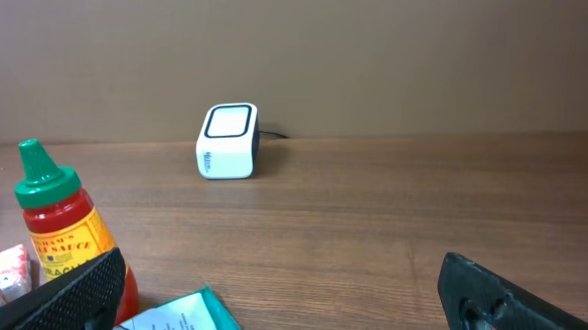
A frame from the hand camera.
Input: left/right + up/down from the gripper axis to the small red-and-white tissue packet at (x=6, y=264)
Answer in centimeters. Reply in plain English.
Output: Aligning the claw with the small red-and-white tissue packet at (x=6, y=264) in the gripper frame takes 29.8 centimeters to the left and 18.8 centimeters down.
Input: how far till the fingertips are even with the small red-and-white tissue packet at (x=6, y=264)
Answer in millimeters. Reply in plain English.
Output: The gripper's remaining advance to be level with the small red-and-white tissue packet at (x=6, y=264) is 192 millimeters.
